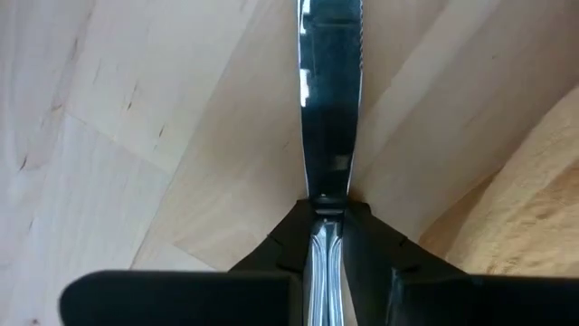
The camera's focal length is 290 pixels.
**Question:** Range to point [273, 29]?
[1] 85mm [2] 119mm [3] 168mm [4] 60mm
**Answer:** 1

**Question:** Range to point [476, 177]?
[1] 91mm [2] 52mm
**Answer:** 1

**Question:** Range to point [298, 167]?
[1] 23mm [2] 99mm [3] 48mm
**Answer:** 2

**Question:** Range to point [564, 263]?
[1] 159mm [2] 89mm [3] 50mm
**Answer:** 2

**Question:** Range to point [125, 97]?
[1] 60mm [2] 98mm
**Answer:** 2

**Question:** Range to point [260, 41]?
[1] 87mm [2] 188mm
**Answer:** 1

